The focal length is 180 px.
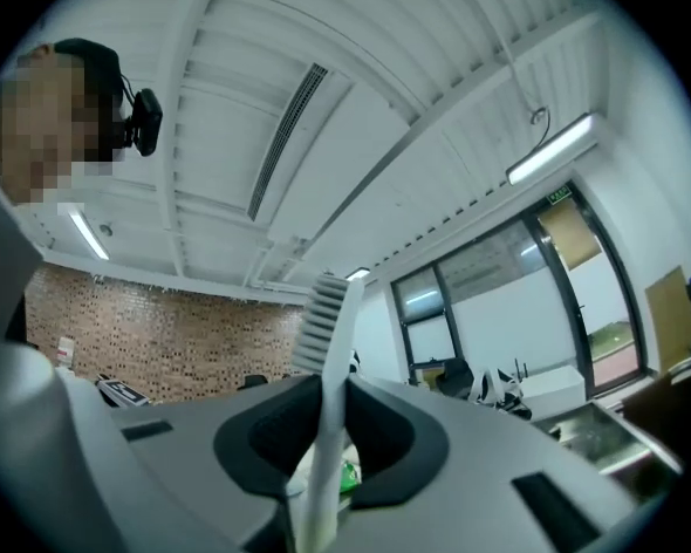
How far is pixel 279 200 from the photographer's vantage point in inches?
60.76

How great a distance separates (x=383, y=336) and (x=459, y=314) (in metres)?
1.420

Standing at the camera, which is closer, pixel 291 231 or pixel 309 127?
pixel 309 127

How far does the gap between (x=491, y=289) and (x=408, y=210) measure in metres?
1.723

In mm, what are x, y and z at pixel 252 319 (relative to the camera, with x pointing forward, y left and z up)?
(3323, 1916, -876)

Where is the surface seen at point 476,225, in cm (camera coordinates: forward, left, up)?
(246.0, -207.7, 82.1)

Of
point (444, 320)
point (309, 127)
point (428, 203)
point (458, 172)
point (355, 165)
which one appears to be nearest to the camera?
point (309, 127)

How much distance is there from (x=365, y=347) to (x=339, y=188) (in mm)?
3127

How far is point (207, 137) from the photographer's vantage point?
1.065 m

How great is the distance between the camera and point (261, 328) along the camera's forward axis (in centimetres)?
336.6

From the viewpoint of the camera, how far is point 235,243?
2.369 meters

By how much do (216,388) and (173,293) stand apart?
198.1 centimetres

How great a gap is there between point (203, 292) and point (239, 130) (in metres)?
2.801

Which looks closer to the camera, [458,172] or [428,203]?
[458,172]

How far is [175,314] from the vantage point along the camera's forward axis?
244.7cm

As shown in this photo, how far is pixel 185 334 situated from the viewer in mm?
2450

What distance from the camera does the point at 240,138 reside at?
3.886 ft

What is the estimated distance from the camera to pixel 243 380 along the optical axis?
9.041 feet

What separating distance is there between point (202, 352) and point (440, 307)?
4359 mm

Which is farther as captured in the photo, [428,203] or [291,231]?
[428,203]

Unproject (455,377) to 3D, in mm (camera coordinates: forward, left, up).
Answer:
(1488, -1115, -1001)

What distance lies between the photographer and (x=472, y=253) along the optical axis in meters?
2.591

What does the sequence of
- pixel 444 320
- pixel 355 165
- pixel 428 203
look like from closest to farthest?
1. pixel 355 165
2. pixel 428 203
3. pixel 444 320
